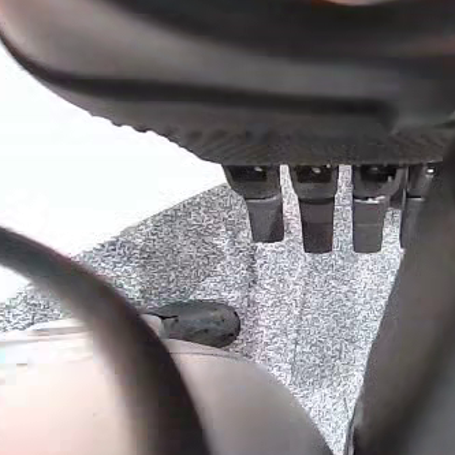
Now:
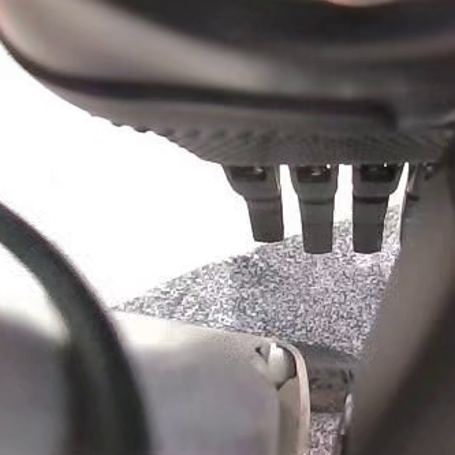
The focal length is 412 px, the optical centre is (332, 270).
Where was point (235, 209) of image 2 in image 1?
[95, 198]
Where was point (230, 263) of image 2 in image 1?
[100, 246]
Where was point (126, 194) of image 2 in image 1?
out of view
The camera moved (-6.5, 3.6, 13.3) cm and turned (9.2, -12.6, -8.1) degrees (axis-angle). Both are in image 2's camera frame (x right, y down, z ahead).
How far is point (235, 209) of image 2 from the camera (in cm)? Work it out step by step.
In image 1: (95, 198)
Lens distortion: small
Corrected for the turn = (95, 198) rotated by (-9.2, 12.6, 8.1) degrees = (213, 245)
Parallax in y = 245 − 209 = 36 px
Pixels from centre = 245 − 270 = -25 px
Depth = (focal length × move down − pixels from centre × move ahead) / parallax = (412 × 3.6 − (-25) × 13.3) / 36 = (1483.2 − (-332.5)) / 36 = 1815.7 / 36 = 50.4 cm
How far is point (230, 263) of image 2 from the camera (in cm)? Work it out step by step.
In image 1: (100, 246)
Lens distortion: small
Corrected for the turn = (100, 246) rotated by (-9.2, 12.6, 8.1) degrees = (208, 288)
Parallax in y = 288 − 263 = 25 px
Pixels from centre = 288 − 270 = 18 px
Depth = (focal length × move down − pixels from centre × move ahead) / parallax = (412 × 3.6 − 18 × 13.3) / 25 = (1483.2 − 239.4) / 25 = 1243.8 / 25 = 49.8 cm
